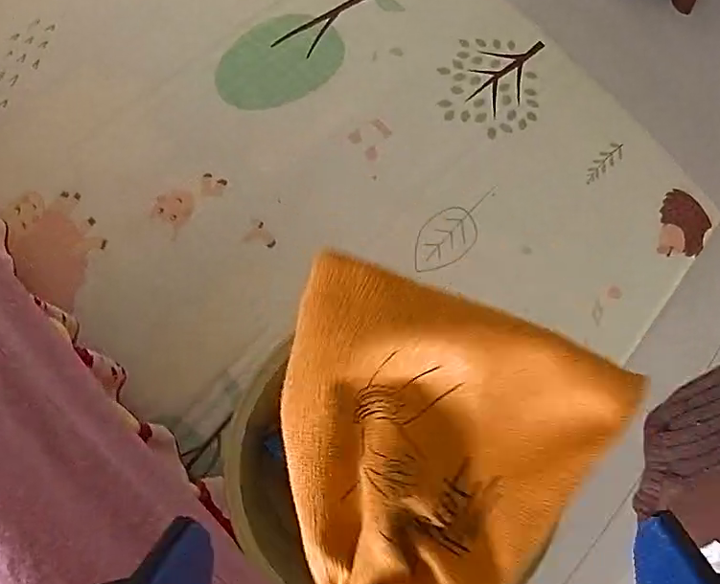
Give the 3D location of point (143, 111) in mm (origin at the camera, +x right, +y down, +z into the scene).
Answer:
(-314, -265, 783)

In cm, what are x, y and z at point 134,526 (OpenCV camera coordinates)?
(-10.4, 10.2, 23.7)

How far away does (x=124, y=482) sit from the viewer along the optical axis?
267 mm

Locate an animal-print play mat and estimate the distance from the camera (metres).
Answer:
[230,41], 0.835 metres

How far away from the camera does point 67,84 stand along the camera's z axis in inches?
30.59

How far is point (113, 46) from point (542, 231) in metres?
0.714

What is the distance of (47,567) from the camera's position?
0.585ft

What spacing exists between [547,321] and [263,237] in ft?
1.325

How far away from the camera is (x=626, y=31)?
1.001 meters

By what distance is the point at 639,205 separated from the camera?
869mm

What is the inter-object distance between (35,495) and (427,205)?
26.70 inches

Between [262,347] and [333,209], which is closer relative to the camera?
[262,347]

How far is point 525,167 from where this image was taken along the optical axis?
2.793ft

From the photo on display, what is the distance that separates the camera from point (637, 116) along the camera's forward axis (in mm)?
942

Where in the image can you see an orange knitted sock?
[421,436]

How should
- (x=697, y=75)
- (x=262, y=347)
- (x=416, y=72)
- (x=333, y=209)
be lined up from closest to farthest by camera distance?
(x=262, y=347) → (x=333, y=209) → (x=416, y=72) → (x=697, y=75)

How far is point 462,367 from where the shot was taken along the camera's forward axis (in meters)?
0.178

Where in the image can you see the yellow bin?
[249, 461]

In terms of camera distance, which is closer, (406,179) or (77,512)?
(77,512)

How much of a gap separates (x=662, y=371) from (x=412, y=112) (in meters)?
0.549
